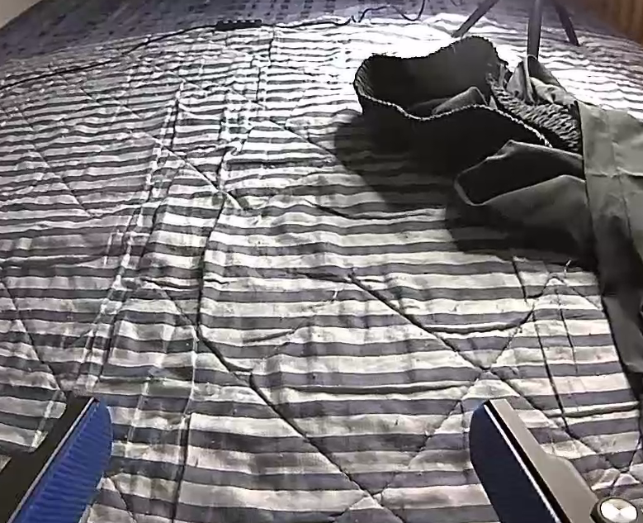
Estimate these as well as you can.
what depth is the quilt located at <270, 287> at
Report lengths in millimetres. roughly 329 millimeters
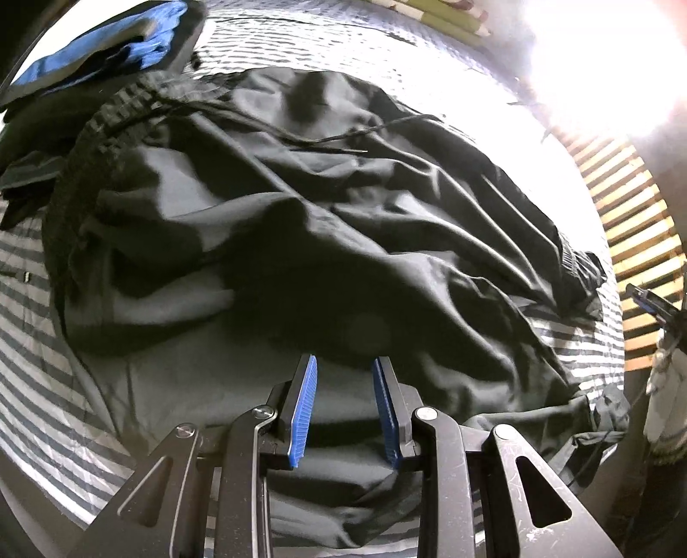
what depth is point <484, 398> at
Report lengths in millimetres. roughly 189 millimeters
